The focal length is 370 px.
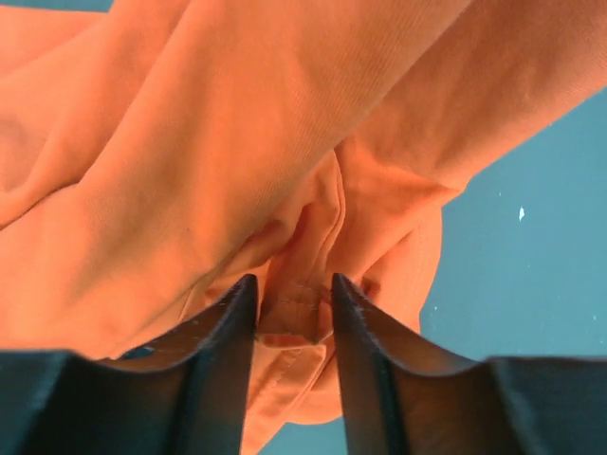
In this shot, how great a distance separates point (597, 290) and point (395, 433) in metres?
0.215

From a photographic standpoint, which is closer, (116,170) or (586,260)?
(116,170)

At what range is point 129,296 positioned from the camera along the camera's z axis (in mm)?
141

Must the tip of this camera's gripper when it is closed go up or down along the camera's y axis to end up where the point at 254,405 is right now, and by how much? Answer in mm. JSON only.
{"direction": "down", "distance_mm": 58}

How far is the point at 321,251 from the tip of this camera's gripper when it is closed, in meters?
0.017

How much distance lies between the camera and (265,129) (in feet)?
0.367

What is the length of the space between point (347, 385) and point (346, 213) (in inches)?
2.99

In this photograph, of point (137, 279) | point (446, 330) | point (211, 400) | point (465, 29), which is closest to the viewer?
point (211, 400)

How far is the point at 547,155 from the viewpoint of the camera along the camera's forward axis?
0.200m

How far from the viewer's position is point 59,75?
5.72 inches

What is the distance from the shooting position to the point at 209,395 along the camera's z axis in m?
0.069

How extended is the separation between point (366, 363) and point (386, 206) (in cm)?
9.0

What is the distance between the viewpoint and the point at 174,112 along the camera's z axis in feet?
0.375

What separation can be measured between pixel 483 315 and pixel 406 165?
0.343ft

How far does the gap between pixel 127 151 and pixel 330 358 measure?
119 millimetres

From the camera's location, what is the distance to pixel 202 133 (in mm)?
118

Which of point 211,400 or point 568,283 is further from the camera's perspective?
point 568,283

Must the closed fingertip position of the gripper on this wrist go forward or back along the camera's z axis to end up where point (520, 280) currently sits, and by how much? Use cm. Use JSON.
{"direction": "forward", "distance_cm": 5.3}

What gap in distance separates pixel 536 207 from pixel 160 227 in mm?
191

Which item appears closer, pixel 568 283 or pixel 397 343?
pixel 397 343

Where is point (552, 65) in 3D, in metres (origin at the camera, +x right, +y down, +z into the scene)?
(0.075, -0.050, 0.111)

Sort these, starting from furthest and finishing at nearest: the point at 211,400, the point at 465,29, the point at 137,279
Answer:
the point at 137,279
the point at 465,29
the point at 211,400

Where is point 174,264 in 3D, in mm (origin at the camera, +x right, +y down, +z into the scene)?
(-48, 13, 137)

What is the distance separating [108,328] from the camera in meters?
0.146

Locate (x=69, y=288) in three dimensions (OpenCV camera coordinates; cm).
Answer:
(-8.7, 2.2, 13.7)

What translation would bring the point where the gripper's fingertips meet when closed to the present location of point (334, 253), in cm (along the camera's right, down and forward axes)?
(1.7, -1.0, 1.2)

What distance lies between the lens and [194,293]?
151mm
